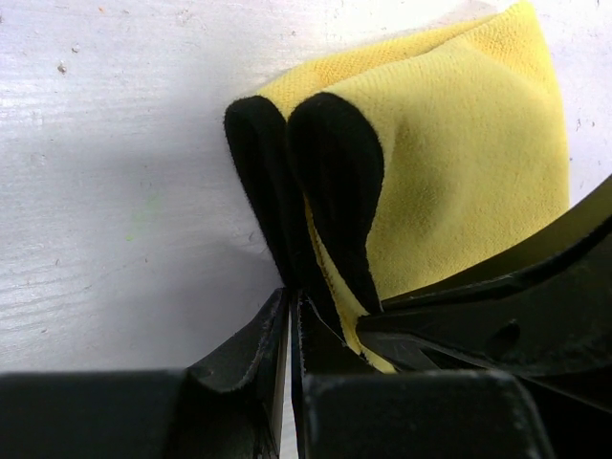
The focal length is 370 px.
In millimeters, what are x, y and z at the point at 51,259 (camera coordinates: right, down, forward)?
(-81, 8, 114)

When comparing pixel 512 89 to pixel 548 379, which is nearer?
pixel 548 379

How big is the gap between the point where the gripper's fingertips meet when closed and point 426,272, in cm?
6.0

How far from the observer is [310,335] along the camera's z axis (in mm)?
96

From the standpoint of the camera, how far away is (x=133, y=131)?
0.117 metres

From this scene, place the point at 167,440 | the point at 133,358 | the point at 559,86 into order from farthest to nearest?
the point at 559,86, the point at 133,358, the point at 167,440

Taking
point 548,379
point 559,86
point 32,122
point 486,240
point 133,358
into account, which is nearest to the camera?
point 548,379

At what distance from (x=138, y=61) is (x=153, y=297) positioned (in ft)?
0.253

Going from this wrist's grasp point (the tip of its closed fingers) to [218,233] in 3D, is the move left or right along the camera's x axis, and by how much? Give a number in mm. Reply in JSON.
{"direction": "left", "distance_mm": 26}

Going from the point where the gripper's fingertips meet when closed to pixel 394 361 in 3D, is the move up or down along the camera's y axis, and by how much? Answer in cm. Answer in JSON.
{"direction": "down", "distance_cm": 2.1}

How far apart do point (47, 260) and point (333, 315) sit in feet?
0.319

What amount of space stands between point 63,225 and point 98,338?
39 millimetres

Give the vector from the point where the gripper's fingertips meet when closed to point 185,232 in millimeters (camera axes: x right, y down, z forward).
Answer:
(-36, -24, -18)

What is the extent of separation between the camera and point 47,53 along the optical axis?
0.343 ft

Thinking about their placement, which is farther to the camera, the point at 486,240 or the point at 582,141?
the point at 582,141

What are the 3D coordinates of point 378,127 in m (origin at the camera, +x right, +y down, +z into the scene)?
(0.019, -0.030, 0.106)

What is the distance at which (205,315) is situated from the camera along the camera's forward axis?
13.8cm

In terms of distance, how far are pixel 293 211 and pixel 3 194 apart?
8.4cm

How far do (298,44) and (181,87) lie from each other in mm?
46

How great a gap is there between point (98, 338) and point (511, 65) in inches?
7.30

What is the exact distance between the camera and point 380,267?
15.2 centimetres

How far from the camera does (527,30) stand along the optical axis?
0.501ft

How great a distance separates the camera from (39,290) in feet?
0.373

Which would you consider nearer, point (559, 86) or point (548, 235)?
point (548, 235)

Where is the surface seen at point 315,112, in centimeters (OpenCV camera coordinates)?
(0.1, -3.2, 9.9)

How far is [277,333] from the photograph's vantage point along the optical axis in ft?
0.325

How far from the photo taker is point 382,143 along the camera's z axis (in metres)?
0.108
